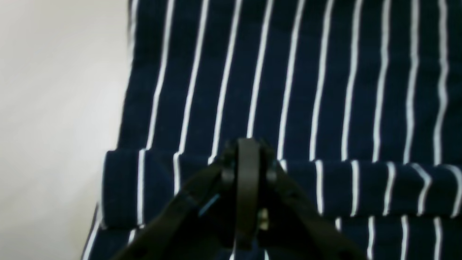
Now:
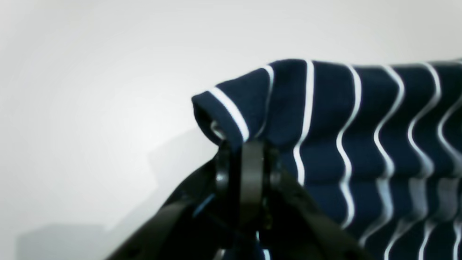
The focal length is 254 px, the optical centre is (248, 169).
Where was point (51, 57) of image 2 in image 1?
out of view
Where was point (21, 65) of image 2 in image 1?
out of view
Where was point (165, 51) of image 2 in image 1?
out of view
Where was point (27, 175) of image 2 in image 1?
[16, 40]
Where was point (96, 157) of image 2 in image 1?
[70, 29]
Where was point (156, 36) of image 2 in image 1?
out of view
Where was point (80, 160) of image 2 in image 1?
[57, 31]
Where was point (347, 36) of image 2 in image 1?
out of view
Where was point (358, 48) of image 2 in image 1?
out of view
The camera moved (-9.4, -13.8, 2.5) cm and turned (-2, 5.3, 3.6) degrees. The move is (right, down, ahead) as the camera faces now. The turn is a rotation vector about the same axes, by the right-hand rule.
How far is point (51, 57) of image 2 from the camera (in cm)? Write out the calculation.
In image 1: out of view, so can't triangulate
Depth: about 22.8 cm
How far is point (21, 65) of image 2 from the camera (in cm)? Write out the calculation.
In image 1: out of view, so can't triangulate
Depth: about 22.4 cm
